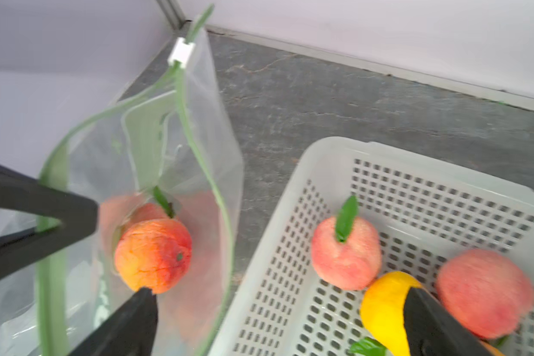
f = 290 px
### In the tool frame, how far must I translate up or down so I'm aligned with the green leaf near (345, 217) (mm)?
down by 114

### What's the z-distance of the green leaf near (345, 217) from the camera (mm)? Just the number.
305

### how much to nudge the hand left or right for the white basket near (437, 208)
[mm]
right by 163

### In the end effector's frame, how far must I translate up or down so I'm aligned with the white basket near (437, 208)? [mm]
down by 102

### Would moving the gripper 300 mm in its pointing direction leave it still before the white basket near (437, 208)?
No

